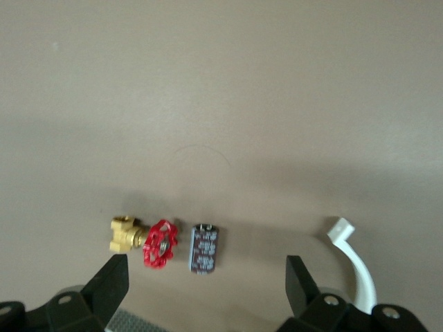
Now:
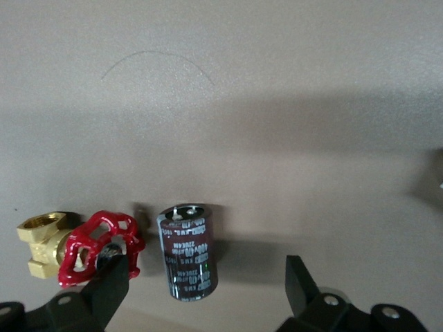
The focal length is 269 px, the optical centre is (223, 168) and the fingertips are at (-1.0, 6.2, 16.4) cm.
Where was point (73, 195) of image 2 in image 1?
[139, 208]
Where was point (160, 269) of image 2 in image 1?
[181, 257]
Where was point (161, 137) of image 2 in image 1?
[198, 188]
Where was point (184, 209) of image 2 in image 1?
[205, 226]
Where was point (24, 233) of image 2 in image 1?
[116, 224]
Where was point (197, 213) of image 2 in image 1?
[213, 229]
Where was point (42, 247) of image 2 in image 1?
[124, 234]
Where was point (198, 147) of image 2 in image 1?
[217, 196]
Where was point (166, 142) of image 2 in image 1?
[200, 190]
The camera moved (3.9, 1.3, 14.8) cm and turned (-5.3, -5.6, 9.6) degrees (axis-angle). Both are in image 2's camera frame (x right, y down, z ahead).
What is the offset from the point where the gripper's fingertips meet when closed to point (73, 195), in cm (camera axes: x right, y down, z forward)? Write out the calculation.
Match in image 1: (139, 208)
Lens distortion: small
Without the rotation = (139, 208) rotated by (5.3, 5.6, -9.6) degrees = (173, 193)
Shift in x = 173 - 73 = 100 px
Pixels from centre = 173 - 223 = -50 px
Depth = (focal length · move right - pixels from centre · move ahead) / shift = (269 · 3.9 - (-50) · 14.8) / 100 = (1049.1 - (-740)) / 100 = 1789.1 / 100 = 17.9 cm
Right of the camera = (x - centre x) · depth / focal length = (73 - 223) · 17.9 / 269 = -10.0 cm
Down from the camera = (y - centre y) · depth / focal length = (195 - 168) · 17.9 / 269 = 1.8 cm
From the fingertips = (right, down, depth) - fingertips = (-10.0, 1.8, 17.9) - (-1.0, 6.2, 16.4) = (-9.0, -4.4, 1.5) cm
Would closing now pinch that exact spot? no
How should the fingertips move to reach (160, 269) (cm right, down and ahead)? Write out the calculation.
Match in image 1: (181, 257)
Lens distortion: small
Without the rotation = (181, 257) rotated by (5.3, 5.6, -9.6) degrees = (221, 233)
Shift in x = 221 - 160 = 61 px
Pixels from centre = 221 - 223 = -2 px
Depth = (focal length · move right - pixels from centre · move ahead) / shift = (269 · 3.9 - (-2) · 14.8) / 61 = (1049.1 - (-29.6)) / 61 = 1078.7 / 61 = 17.7 cm
Right of the camera = (x - centre x) · depth / focal length = (160 - 223) · 17.7 / 269 = -4.1 cm
Down from the camera = (y - centre y) · depth / focal length = (269 - 168) · 17.7 / 269 = 6.6 cm
From the fingertips = (right, down, depth) - fingertips = (-4.1, 6.6, 17.7) - (-1.0, 6.2, 16.4) = (-3.1, 0.4, 1.3) cm
Would closing now pinch that exact spot? maybe
